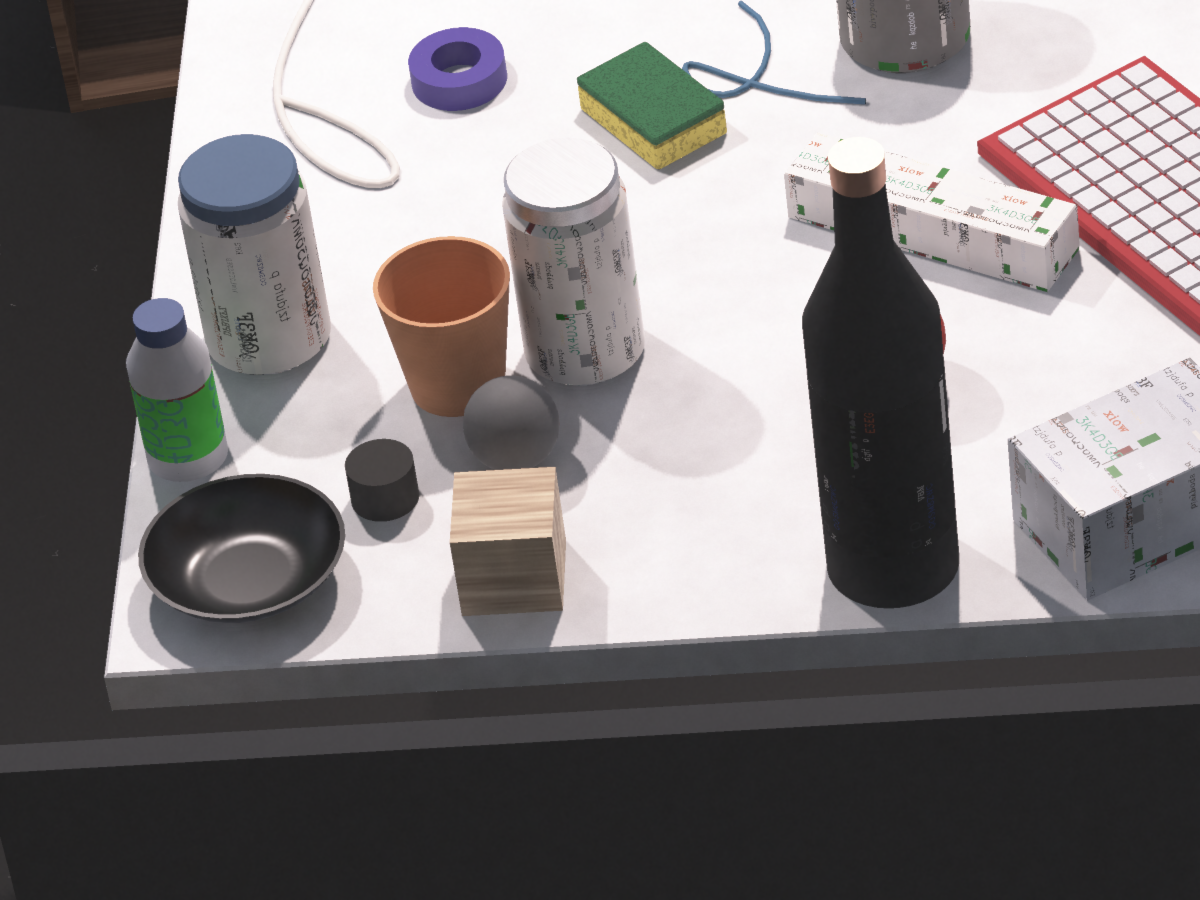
### Find the depth of the cap located at [382, 480]. Report lengths in meters. Just the number.
3.11

### please estimate depth for the box located at [1114, 481]
Report lengths in meters. Just the number.
2.99

### What's the camera depth reading for point [368, 515]? Report lengths in meters. Just the number.
3.12

### Report the depth value at the bottle located at [175, 394]. Report lengths in meters. Just the number.
3.12

### Okay, point [124, 433] versus point [933, 343]: which one's closer to the camera?
point [933, 343]

### camera to point [305, 217] distance pls
Report lengths in meters. Just the number.
3.17

### is the camera less than 5 meters away from point [622, 326]
Yes

### Work out how far point [1097, 487] is from the camera's viewpoint. Report lengths in meters. Just the number.
2.99

